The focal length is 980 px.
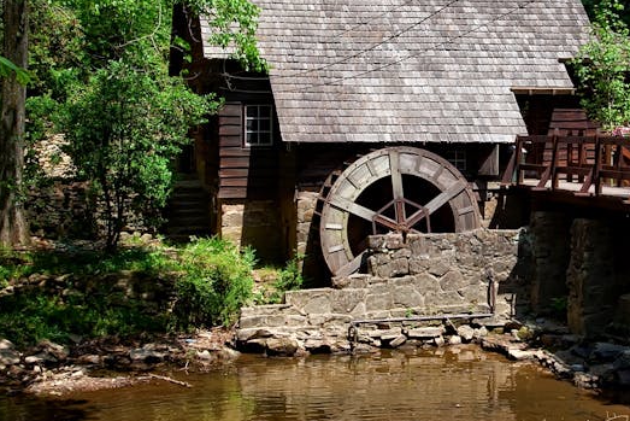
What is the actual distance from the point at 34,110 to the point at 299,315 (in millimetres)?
6465

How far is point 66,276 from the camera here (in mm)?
16950

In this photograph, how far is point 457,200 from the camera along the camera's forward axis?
18.4 m

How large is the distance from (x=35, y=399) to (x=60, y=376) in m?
0.93

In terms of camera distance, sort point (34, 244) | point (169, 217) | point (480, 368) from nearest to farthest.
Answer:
point (480, 368) < point (34, 244) < point (169, 217)

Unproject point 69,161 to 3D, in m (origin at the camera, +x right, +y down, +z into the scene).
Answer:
(-5.57, -1.16, 23.05)

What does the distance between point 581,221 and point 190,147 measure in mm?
11975

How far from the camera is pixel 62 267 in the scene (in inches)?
677

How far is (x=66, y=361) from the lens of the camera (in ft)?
50.5

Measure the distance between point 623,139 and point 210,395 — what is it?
7.19 metres

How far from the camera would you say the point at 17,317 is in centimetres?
1617

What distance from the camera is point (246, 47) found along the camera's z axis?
621 inches

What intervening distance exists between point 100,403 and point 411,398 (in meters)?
4.18

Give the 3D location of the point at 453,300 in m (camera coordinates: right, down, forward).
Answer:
(2.47, 1.60, 17.34)

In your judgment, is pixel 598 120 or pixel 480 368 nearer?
pixel 480 368

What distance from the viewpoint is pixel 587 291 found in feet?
51.3

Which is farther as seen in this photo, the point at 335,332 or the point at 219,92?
the point at 219,92

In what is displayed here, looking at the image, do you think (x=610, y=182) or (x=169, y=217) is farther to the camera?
(x=169, y=217)

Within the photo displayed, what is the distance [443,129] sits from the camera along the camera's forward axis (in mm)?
18341

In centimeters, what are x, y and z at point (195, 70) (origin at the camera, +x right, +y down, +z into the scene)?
(-260, -308, 2169)

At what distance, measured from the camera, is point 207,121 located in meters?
19.1

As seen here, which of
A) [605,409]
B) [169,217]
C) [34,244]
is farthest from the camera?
[169,217]

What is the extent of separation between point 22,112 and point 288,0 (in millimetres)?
5917
